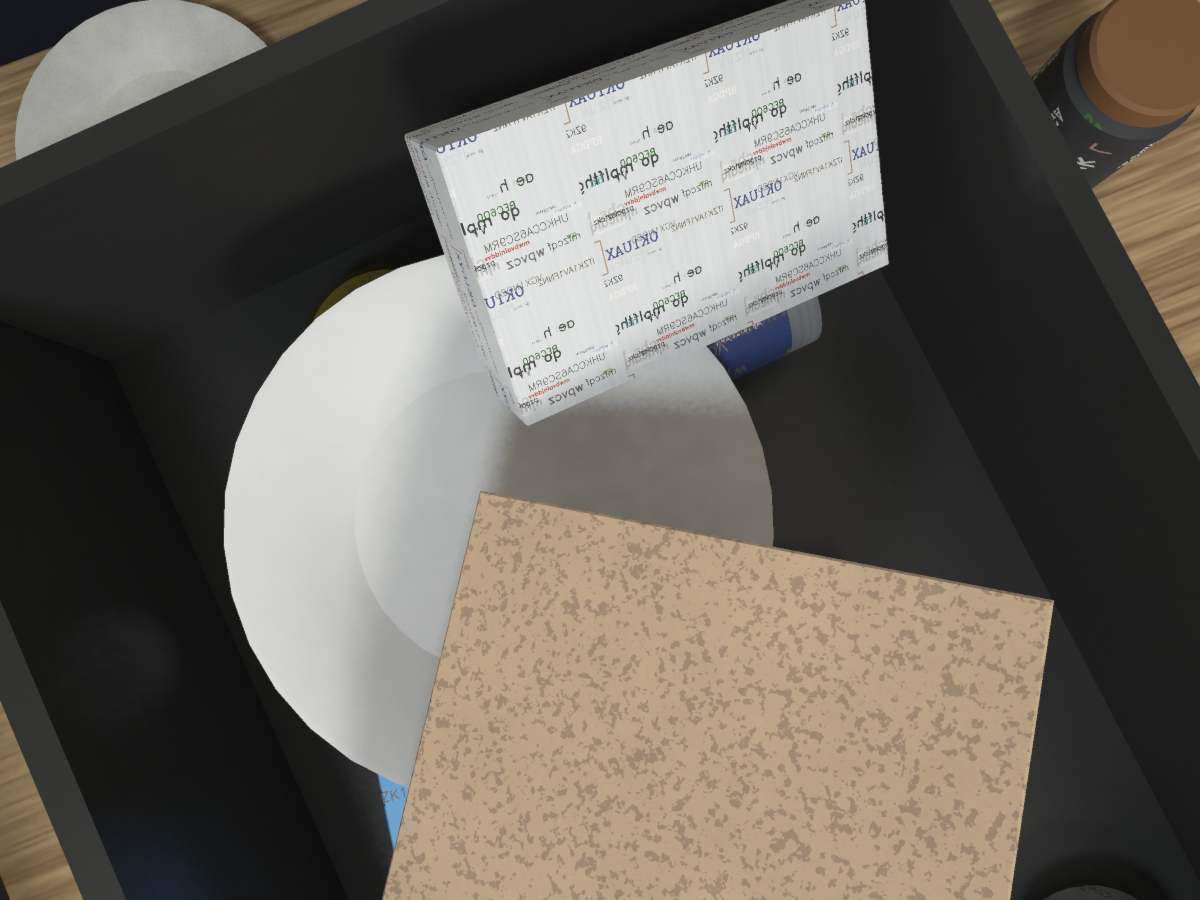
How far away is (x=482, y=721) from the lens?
0.307 meters

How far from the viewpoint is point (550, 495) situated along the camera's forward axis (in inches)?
15.64

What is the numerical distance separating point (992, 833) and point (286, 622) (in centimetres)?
24.5

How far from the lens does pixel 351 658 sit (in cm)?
36.4

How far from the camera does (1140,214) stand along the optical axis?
50.2cm

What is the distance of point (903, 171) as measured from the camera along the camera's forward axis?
1.388 ft

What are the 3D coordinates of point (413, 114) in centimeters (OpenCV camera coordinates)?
(-7.7, -13.8, 39.7)

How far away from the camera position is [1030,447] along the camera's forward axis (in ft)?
1.405

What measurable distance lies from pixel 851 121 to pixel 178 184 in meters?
0.254

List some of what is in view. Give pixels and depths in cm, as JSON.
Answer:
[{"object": "jar", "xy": [1123, 81], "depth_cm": 40.4}]

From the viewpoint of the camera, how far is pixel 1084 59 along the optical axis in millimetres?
412

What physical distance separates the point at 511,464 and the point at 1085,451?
0.231 metres

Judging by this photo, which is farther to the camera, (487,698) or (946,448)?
(946,448)

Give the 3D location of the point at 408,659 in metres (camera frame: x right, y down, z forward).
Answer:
(-0.074, 0.081, 0.373)

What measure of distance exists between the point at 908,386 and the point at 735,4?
20.2 centimetres

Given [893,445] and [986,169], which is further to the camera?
[893,445]

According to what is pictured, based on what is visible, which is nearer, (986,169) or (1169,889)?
(986,169)

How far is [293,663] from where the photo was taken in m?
0.353
